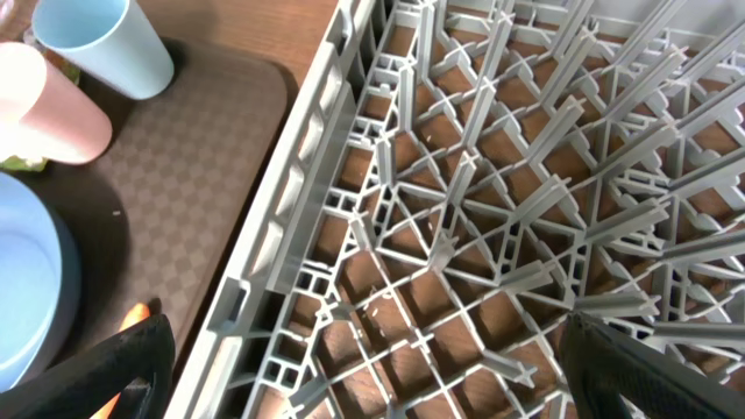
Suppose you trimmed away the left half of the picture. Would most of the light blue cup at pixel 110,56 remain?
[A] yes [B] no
[B]
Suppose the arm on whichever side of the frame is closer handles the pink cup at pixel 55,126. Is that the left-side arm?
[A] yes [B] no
[A]
